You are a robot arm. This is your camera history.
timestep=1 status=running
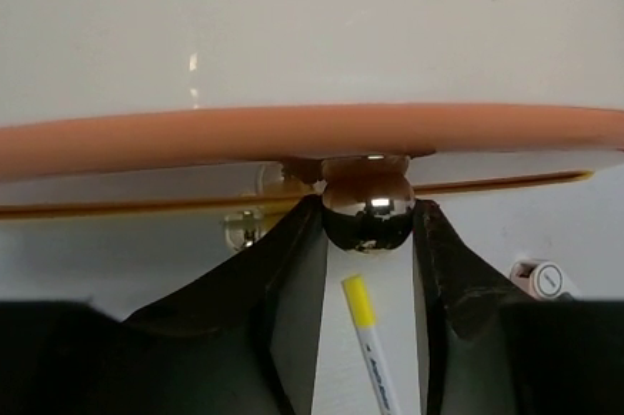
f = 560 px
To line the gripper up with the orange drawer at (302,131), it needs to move 0.008 m left.
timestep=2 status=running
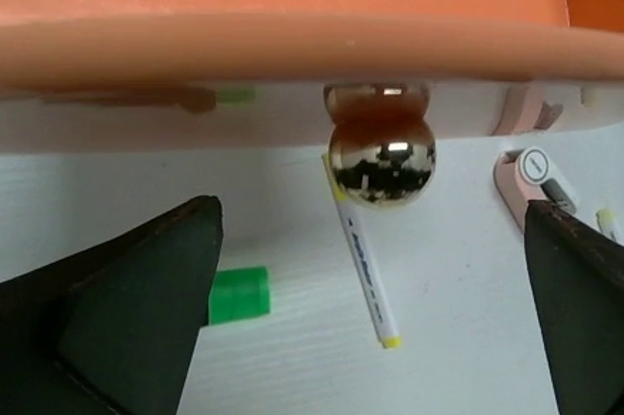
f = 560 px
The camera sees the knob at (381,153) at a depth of 0.111 m.
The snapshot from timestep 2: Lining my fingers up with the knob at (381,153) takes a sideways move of 0.004 m right.
